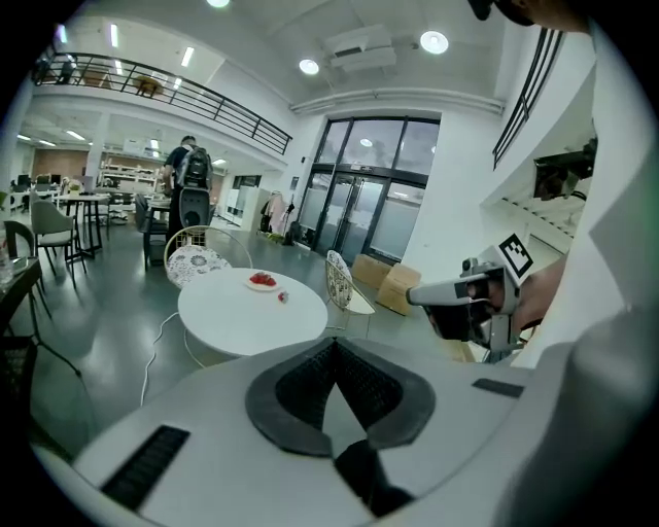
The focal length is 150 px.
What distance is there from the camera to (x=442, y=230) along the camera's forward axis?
2.661 metres

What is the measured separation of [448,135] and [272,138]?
4.771 metres

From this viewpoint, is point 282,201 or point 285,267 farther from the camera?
point 282,201

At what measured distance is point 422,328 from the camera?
2.014m

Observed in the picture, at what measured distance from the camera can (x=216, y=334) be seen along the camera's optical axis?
297 millimetres

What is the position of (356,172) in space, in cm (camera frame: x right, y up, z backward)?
(67.6, 239.0, -376.9)

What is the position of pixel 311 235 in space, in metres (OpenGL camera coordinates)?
(-0.584, 0.807, -4.548)

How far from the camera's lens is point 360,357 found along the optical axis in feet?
0.253

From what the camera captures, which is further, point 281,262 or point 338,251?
point 338,251

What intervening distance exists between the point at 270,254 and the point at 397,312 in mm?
2770

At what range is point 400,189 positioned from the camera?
10.869ft

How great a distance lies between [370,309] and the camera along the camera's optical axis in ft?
3.482

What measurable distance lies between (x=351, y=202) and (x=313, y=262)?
1900 millimetres

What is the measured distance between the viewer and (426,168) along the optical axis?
294.0 centimetres

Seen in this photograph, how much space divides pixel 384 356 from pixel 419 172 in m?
4.164

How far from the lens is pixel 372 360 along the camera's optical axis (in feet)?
0.237

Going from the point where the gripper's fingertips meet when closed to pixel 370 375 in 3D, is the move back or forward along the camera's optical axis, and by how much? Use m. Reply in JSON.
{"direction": "back", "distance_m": 0.042}

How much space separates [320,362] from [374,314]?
2.189 meters

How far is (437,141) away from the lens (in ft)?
8.210

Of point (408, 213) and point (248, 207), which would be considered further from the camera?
point (248, 207)

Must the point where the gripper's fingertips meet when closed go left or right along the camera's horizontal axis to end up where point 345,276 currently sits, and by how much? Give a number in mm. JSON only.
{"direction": "right", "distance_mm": 74}

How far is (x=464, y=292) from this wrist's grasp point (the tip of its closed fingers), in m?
0.162

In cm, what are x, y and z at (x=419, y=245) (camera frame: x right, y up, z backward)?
(180.3, 34.6, -292.7)

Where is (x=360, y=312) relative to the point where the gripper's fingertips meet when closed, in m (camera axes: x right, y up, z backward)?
(0.190, -0.282, -0.895)

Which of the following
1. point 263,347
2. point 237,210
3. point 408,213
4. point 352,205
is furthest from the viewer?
point 237,210

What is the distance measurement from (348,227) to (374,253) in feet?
3.216

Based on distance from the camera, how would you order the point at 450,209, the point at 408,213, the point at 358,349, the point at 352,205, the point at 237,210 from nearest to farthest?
1. the point at 358,349
2. the point at 450,209
3. the point at 408,213
4. the point at 352,205
5. the point at 237,210
